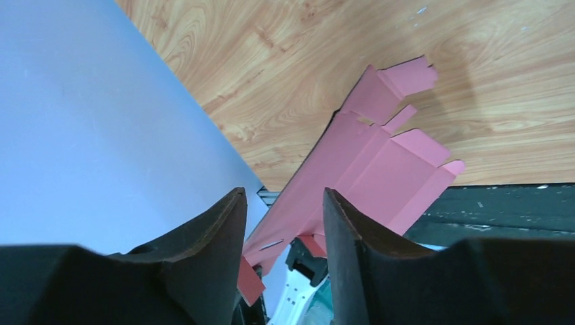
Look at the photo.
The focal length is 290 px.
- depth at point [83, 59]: 60 cm
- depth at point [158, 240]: 8 cm
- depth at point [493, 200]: 34 cm
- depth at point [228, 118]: 62 cm
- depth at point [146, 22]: 57 cm
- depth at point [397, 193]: 29 cm
